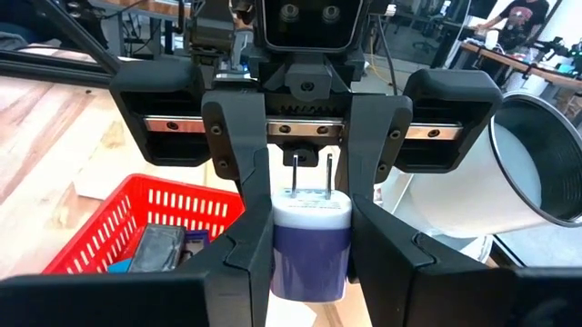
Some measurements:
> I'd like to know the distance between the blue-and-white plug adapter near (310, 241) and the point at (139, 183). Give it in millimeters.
about 226 mm
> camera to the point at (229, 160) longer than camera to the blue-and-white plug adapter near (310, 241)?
yes
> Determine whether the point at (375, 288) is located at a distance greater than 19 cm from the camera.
no
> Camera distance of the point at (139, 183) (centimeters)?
about 27.0 cm
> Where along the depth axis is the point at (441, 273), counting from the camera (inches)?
about 2.1 in
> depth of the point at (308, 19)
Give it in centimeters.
about 13.5 cm
